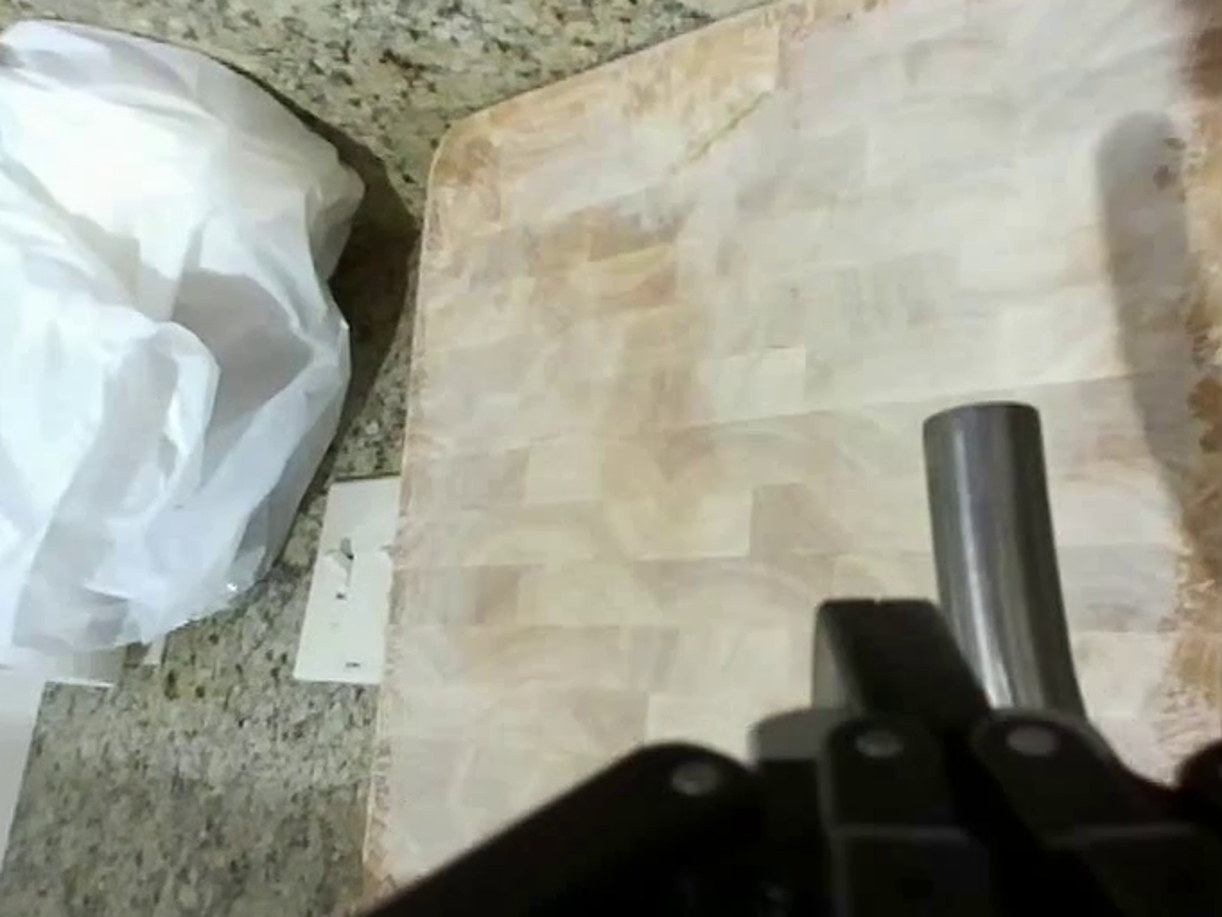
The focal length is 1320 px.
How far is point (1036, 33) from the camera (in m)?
0.425
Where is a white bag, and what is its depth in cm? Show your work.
Position in the image: (97, 201)
Opposite edges: (99, 31), (99, 648)
Size in the image = 648 − 31 = 617 px
Actual size ≈ 30.7 cm
Distance = focal length × actual size / size in the image = 1320 × 30.7 / 617 = 65.7 cm
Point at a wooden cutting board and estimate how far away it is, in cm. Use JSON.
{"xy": [864, 216], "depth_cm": 46.0}
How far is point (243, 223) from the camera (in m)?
0.614
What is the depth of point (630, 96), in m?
0.549
